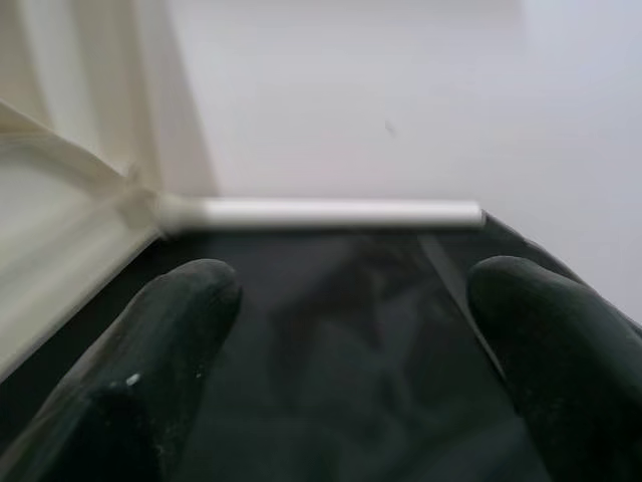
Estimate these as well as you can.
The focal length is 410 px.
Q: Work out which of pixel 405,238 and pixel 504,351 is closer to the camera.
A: Pixel 504,351.
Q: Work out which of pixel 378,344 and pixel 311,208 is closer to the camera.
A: Pixel 378,344.
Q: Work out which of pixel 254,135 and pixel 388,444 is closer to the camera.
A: Pixel 388,444.
